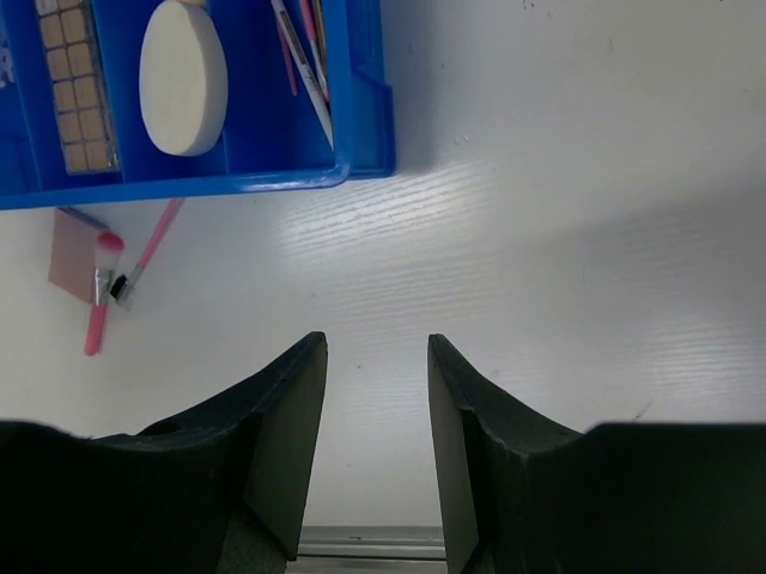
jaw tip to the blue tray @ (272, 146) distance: 209 mm
